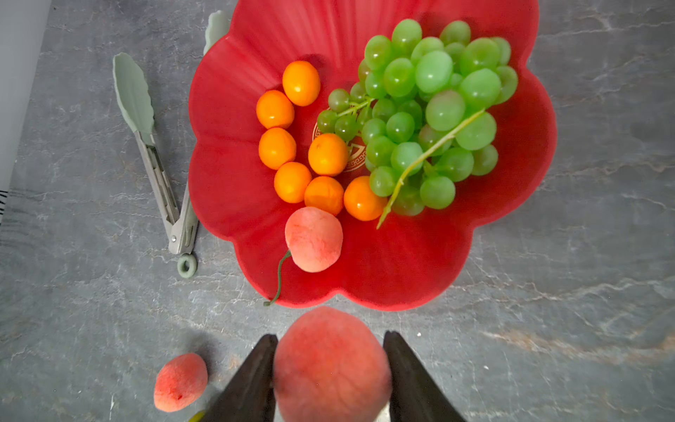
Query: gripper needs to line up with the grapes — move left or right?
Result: right
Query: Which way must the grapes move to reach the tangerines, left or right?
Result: left
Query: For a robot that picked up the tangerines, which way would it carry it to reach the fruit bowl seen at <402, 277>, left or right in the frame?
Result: right
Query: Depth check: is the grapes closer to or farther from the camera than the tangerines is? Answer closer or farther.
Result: closer
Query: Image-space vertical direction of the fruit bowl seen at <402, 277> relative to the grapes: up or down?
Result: down
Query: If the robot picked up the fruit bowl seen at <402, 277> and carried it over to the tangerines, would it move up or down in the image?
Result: up
